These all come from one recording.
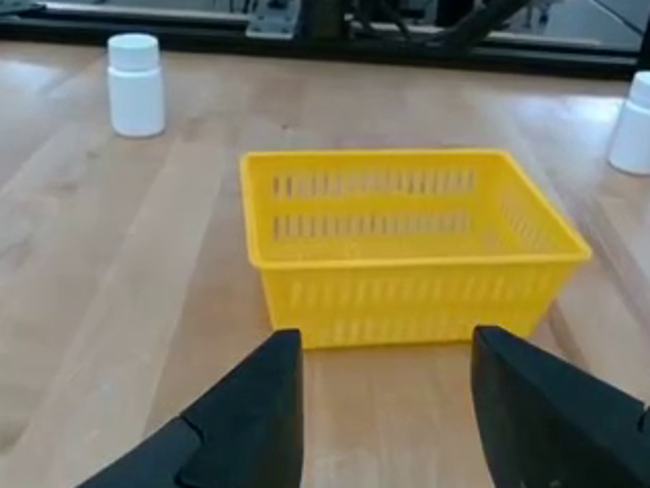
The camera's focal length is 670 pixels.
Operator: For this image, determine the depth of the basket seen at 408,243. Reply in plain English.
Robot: In this image, the depth of the basket seen at 408,243 is roughly 15.4 inches.
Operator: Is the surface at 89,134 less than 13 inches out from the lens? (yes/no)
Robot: No.
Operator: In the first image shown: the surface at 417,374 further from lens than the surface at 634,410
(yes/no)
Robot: Yes.
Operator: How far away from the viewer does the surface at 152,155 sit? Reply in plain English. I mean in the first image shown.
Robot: The depth at the surface at 152,155 is 19.3 inches.
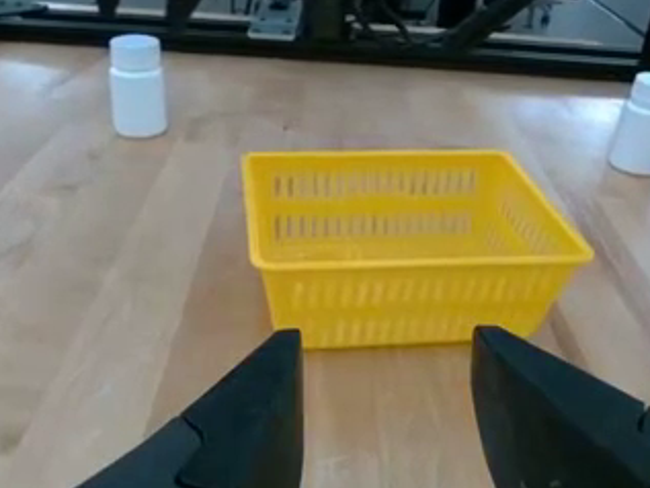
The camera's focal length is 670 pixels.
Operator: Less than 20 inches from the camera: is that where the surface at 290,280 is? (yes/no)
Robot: Yes.
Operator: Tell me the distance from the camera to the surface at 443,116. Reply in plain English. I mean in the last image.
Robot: Relative to the camera, the surface at 443,116 sits at a depth of 23.4 inches.
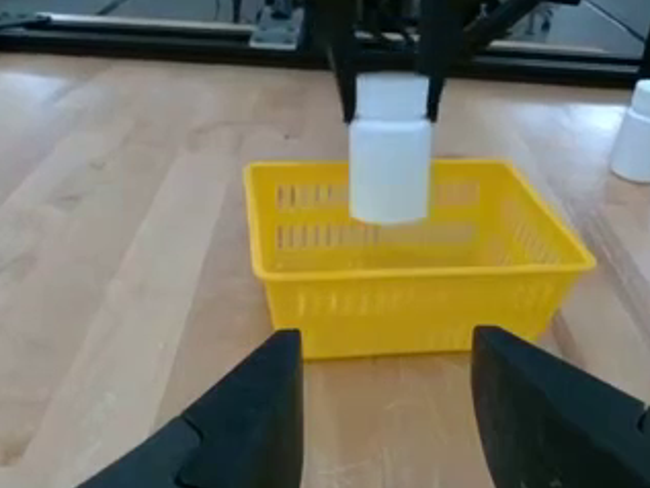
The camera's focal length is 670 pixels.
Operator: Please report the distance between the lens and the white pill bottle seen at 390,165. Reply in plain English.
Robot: From the lens, the white pill bottle seen at 390,165 is about 12.7 inches away.
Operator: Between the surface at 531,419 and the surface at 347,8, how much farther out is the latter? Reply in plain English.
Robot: Compared with the surface at 531,419, the surface at 347,8 is farther from the lens by 8.9 inches.
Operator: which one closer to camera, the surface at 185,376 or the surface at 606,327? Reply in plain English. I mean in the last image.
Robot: Measured from the camera, the closer of the surface at 185,376 and the surface at 606,327 is the surface at 185,376.
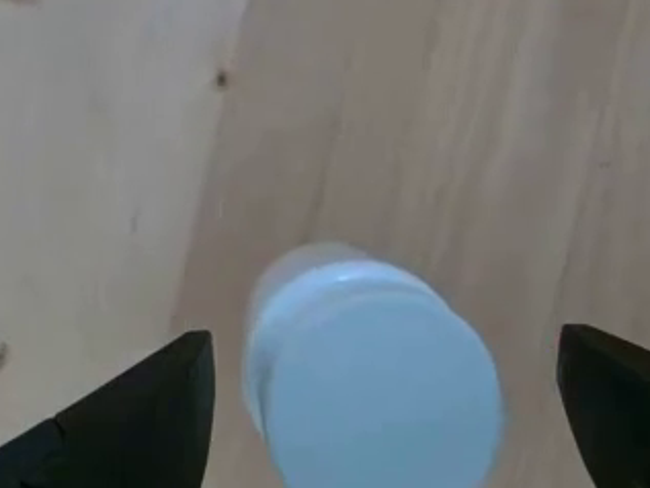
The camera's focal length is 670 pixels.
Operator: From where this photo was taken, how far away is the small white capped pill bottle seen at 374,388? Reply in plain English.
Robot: From the look of it, the small white capped pill bottle seen at 374,388 is 3.8 inches from the camera.
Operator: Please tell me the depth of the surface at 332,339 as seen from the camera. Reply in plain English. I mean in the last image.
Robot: From the lens, the surface at 332,339 is about 3.8 inches away.
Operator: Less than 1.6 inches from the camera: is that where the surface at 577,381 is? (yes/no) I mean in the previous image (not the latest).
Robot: No.
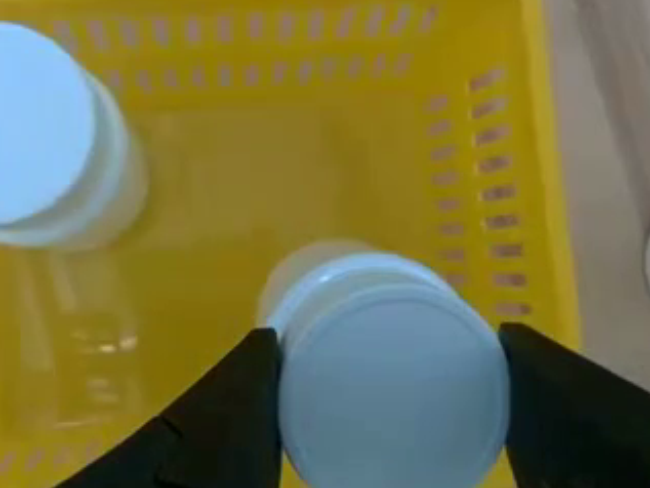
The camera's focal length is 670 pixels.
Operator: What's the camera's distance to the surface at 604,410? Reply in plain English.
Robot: Looking through the camera, the surface at 604,410 is about 2.9 inches away.
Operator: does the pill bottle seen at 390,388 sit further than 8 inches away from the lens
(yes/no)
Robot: No.
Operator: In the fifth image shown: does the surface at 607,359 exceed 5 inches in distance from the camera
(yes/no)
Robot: Yes.
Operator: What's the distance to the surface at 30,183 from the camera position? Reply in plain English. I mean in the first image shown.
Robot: The distance from the camera to the surface at 30,183 comes out to 17.4 inches.
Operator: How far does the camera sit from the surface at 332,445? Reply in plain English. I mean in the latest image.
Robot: The surface at 332,445 sits 3.8 inches from the camera.
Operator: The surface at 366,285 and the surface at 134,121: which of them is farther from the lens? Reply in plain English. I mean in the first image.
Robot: Of the surface at 366,285 and the surface at 134,121, the camera is farther from the surface at 134,121.
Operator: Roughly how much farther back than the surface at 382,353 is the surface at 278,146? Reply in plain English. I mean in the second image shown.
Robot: The depth gap between the surface at 382,353 and the farther surface at 278,146 is 7.6 inches.
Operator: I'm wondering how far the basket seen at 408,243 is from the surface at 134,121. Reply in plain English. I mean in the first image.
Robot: The straight-line distance between the surface at 134,121 and the basket seen at 408,243 is 9.7 inches.
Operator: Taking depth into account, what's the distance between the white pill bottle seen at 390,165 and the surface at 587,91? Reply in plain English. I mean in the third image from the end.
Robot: In the real scene, the white pill bottle seen at 390,165 and the surface at 587,91 are separated by 18.6 inches, point to point.
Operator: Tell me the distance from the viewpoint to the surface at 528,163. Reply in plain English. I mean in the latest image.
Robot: From where the picture was taken, the surface at 528,163 is about 5.6 inches away.
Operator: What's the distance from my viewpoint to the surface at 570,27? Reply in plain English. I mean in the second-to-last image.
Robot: The estimated depth of the surface at 570,27 from the camera is 6.7 inches.
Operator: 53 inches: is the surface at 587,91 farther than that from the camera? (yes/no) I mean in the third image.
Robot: No.
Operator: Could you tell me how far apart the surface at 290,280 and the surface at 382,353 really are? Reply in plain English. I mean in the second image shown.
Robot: Between the surface at 290,280 and the surface at 382,353, the distance is 2.7 inches.
